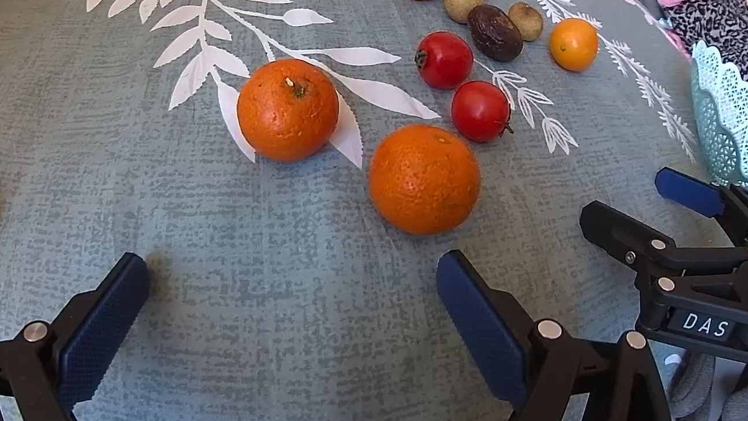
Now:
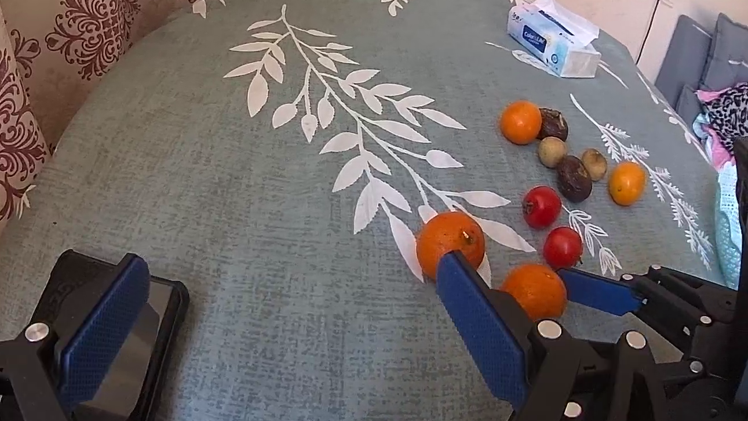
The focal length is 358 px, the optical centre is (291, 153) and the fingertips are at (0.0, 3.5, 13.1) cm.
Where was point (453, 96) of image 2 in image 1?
out of view
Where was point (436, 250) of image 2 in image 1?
[251, 109]
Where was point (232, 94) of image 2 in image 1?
out of view
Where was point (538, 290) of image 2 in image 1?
[427, 159]
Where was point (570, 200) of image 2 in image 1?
[493, 58]
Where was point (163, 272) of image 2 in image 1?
out of view
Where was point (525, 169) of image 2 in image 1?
[426, 24]
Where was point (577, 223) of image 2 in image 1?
[506, 85]
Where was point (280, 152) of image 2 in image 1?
[109, 39]
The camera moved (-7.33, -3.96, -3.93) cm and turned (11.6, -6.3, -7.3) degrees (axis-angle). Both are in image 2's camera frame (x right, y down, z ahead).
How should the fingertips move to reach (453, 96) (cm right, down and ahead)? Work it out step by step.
Same point in image 1: out of view, so can't triangulate
Depth by eye ≈ 30.5 cm
Right of the camera ≈ 15.0 cm
Down from the camera ≈ -5.3 cm
From the fingertips = (right, down, depth) - fingertips = (15.0, -5.3, 30.5) - (0.0, 3.5, 13.1) = (15.0, -8.8, 17.4) cm
Is that point where the fingertips would close? no
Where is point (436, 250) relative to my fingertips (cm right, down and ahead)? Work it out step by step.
Same point in image 1: (251, 109)
Lens distortion: too large to triangulate
Depth by eye ≈ 16.6 cm
Right of the camera ≈ 7.3 cm
Down from the camera ≈ 4.9 cm
From the fingertips = (right, down, depth) - fingertips = (7.3, 4.9, 16.6) - (0.0, 3.5, 13.1) = (7.3, 1.4, 3.5) cm
Is that point where the fingertips would close? no
